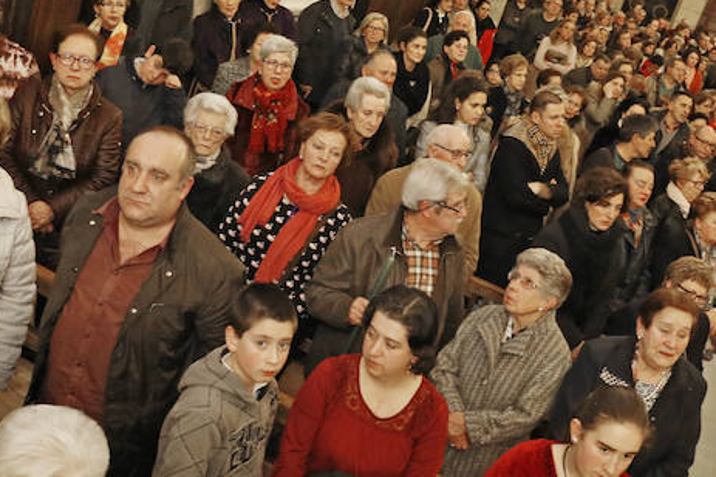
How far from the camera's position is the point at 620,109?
8.85 metres

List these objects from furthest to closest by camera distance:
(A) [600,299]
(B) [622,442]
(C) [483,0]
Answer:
(C) [483,0], (A) [600,299], (B) [622,442]

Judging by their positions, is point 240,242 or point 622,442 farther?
point 240,242

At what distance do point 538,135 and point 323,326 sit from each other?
234cm

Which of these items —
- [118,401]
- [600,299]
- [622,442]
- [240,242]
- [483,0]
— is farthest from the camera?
[483,0]

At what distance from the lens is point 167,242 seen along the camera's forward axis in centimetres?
332

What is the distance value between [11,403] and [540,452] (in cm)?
219

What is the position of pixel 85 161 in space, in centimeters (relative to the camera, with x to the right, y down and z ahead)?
(-124, -35, 441)

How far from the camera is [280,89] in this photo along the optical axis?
5437 millimetres

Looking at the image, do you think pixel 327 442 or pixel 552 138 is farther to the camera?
pixel 552 138

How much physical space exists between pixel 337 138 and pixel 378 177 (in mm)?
1229

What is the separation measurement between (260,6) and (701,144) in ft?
11.4

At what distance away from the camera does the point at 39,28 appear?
6170mm

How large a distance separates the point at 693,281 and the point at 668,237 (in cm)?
113

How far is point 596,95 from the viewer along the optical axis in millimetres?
8892

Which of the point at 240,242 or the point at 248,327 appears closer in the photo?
the point at 248,327

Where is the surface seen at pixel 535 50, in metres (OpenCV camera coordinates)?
(2.35, -2.49, 12.45)

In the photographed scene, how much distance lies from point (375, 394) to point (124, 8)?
3.30m

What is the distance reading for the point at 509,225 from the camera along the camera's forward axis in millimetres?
5702

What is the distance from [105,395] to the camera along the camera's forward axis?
3.31 meters

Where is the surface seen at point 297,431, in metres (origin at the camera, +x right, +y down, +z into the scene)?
(-0.20, 0.64, 3.20)

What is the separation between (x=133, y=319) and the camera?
3.25 m

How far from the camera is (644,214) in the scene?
17.8ft
